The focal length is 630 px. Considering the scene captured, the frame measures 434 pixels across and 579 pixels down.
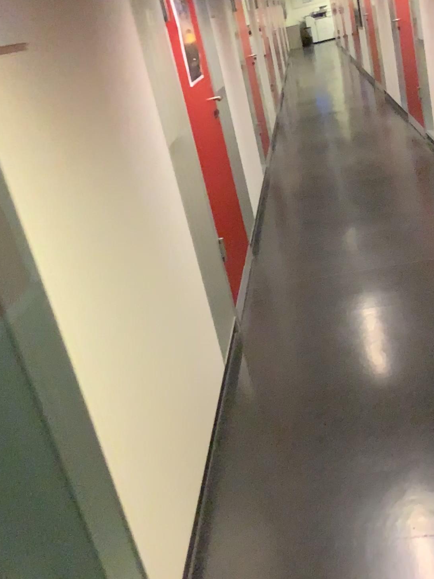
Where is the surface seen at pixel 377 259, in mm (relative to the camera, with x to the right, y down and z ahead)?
(920, -171, 3624)

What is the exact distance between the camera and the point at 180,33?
3.02 m

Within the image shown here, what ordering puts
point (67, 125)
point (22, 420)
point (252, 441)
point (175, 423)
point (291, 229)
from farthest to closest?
point (291, 229)
point (252, 441)
point (175, 423)
point (67, 125)
point (22, 420)

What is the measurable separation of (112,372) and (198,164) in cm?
167

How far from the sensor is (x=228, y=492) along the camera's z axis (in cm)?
216

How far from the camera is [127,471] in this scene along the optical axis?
1.52 metres

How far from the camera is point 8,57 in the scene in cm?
121

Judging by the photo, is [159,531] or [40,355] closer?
[40,355]

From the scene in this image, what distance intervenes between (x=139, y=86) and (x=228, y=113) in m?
1.96

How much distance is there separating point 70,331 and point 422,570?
1.13 meters

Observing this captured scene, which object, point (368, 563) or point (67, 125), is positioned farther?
point (368, 563)

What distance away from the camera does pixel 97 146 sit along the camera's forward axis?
1617 mm

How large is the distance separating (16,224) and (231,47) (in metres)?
3.87

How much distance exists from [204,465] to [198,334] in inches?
18.7

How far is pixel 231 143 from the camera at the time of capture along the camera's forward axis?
12.9ft

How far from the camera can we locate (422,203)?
4300mm

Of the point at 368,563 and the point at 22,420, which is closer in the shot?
the point at 22,420

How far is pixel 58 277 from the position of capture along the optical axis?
131cm

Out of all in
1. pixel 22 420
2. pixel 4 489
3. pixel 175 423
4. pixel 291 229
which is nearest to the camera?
pixel 4 489

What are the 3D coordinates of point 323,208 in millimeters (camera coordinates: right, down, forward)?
(792, -596, 4661)

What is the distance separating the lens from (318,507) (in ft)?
6.58

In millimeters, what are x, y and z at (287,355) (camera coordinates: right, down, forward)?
(322, 295, 2890)

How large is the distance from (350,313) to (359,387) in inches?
25.5
